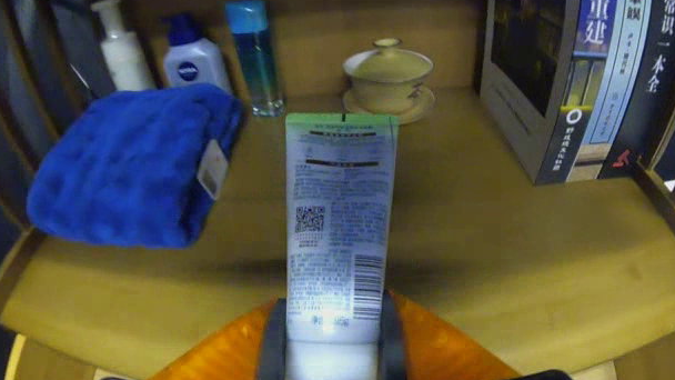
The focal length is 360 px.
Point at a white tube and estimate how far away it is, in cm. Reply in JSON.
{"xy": [340, 145], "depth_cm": 12.1}
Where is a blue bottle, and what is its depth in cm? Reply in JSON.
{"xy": [247, 11], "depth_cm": 33.2}
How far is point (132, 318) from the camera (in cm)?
19.9
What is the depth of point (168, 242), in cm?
24.6
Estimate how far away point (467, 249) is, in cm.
22.7
